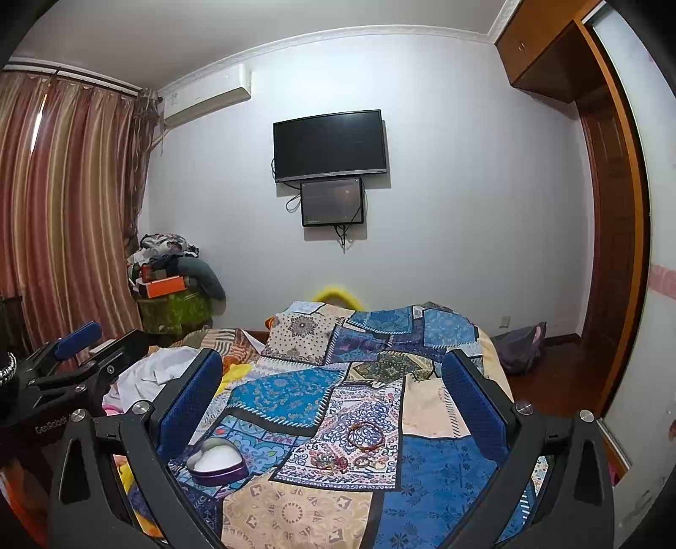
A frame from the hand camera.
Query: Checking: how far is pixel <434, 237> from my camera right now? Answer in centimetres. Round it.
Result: 158 centimetres
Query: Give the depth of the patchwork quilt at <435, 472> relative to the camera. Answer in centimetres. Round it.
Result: 27 centimetres
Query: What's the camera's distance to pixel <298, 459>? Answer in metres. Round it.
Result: 0.33 metres
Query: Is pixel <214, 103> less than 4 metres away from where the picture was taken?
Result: Yes
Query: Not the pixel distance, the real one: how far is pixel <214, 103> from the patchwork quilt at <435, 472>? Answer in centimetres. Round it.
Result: 239 centimetres
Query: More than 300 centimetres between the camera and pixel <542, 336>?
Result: No
